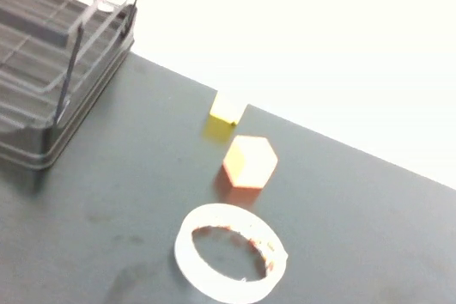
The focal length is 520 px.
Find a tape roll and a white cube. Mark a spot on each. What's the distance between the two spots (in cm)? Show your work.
Tape roll: at (224, 289), depth ≈ 41.9 cm
White cube: at (251, 159), depth ≈ 52.5 cm
Difference in the image plane ≈ 11.9 cm
Depth difference = 52.5 - 41.9 = 10.6 cm
Total distance = sqrt(difference in the image plane^2 + depth difference^2) = sqrt(11.9^2 + 10.6^2) = 15.9 cm
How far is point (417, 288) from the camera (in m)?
0.532
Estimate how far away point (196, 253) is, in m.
0.422
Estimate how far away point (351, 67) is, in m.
0.672
